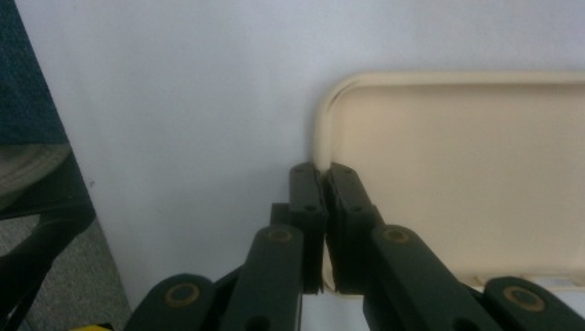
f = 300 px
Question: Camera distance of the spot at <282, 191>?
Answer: Looks like 0.118 metres.

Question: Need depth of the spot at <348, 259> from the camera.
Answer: About 0.076 metres.

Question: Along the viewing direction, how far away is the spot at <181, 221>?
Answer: About 0.121 metres from the camera.

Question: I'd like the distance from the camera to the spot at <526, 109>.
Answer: Somewhere near 0.109 metres.

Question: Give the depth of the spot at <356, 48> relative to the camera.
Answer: Maybe 0.105 metres.

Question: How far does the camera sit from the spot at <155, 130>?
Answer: The camera is 0.110 metres from the spot at <155, 130>.

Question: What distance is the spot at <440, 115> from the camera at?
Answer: It's about 0.110 metres away.

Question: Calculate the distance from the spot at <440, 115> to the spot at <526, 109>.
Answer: Roughly 0.032 metres in a straight line.

